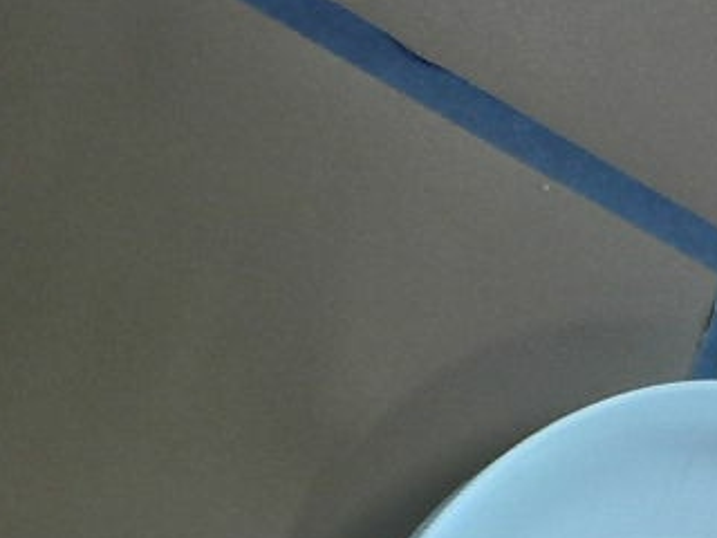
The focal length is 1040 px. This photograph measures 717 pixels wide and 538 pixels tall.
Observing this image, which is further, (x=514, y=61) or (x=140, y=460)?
(x=514, y=61)

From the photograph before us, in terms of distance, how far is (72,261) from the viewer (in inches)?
7.52

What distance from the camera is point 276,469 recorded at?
20.5 cm

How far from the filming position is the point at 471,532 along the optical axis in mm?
208

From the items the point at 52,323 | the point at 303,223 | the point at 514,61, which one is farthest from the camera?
the point at 514,61

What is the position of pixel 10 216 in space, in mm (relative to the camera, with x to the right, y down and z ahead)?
(-63, -10, 187)

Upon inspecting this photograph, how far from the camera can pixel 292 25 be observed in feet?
0.691

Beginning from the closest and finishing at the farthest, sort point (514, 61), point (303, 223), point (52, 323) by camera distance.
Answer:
1. point (52, 323)
2. point (303, 223)
3. point (514, 61)

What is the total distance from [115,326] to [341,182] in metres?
0.054

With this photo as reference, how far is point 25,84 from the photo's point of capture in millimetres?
189

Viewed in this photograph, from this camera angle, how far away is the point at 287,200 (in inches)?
8.20

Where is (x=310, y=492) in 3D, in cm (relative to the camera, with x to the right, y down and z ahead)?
(-1.0, 4.5, 20.7)

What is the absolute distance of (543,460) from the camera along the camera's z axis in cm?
21.2

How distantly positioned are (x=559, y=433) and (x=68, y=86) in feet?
0.384

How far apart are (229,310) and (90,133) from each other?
0.042 metres

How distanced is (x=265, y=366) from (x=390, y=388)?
28 mm

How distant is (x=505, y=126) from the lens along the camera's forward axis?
229mm

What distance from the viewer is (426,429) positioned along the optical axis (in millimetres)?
218

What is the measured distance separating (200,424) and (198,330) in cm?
1.8

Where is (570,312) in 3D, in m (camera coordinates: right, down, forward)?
(0.047, 0.010, 0.234)

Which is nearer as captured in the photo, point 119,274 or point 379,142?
point 119,274

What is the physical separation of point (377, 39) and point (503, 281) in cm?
5.8

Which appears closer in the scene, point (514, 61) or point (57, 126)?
point (57, 126)
